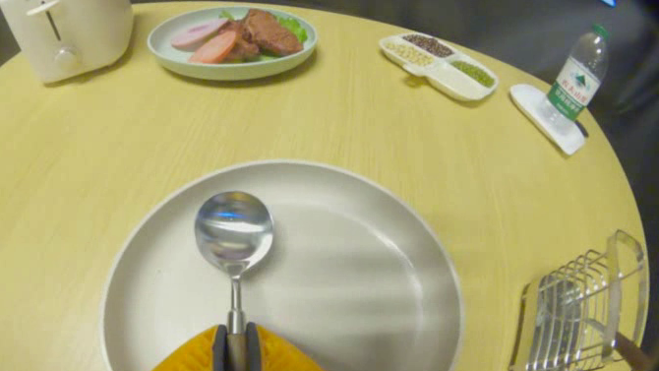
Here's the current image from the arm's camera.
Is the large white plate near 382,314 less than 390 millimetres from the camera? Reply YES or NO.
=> YES
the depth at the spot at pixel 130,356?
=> 4.9 inches
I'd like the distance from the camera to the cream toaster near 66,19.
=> 8.7 inches
